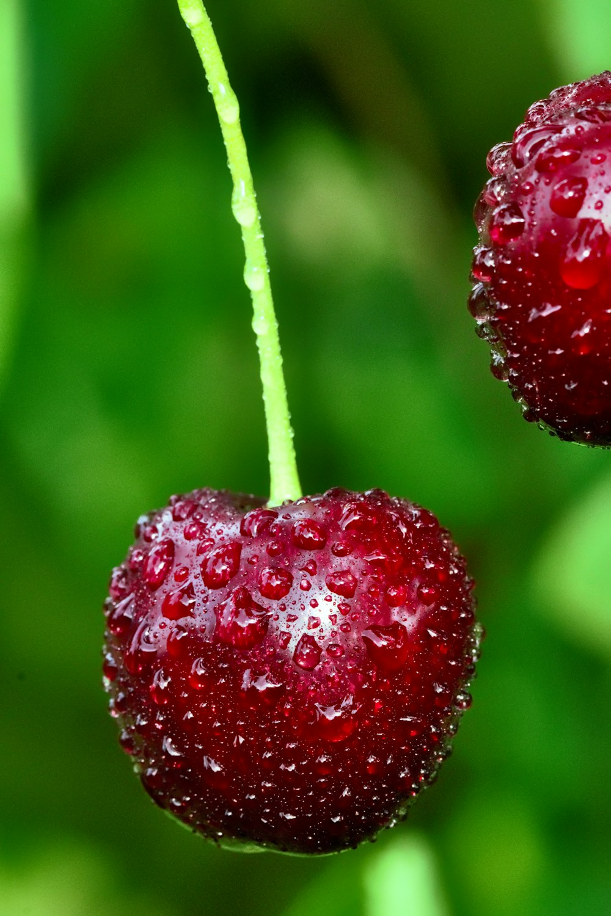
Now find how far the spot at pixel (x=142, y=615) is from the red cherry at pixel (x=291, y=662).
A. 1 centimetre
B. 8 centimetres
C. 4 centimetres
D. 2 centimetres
A
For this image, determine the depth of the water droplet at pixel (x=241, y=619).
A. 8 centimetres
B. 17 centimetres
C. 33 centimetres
A
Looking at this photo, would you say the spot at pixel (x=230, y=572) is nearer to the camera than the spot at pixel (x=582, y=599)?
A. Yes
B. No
A
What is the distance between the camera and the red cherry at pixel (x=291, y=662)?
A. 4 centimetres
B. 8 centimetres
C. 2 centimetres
B
